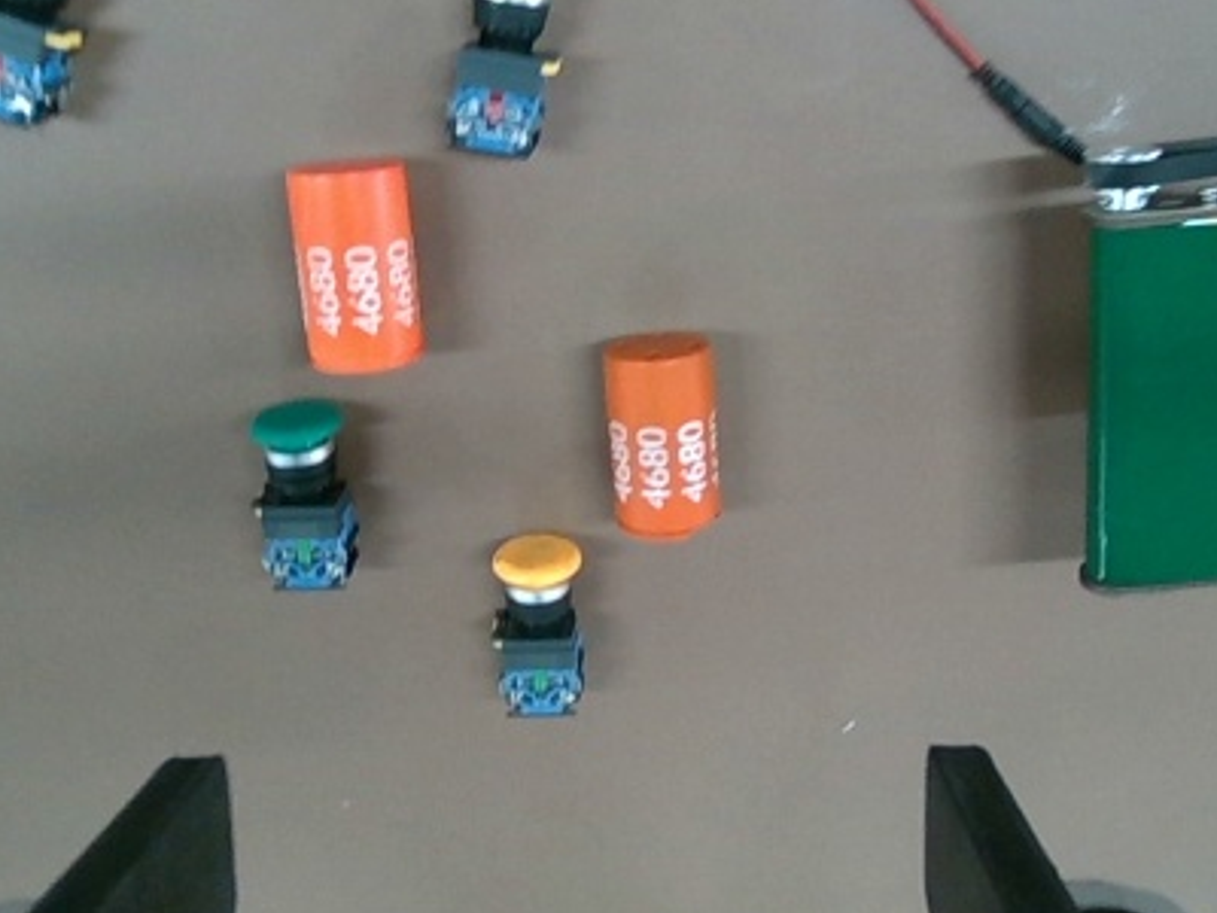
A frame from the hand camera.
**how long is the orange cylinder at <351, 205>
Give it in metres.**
0.081m

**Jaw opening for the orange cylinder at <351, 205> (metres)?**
0.045m

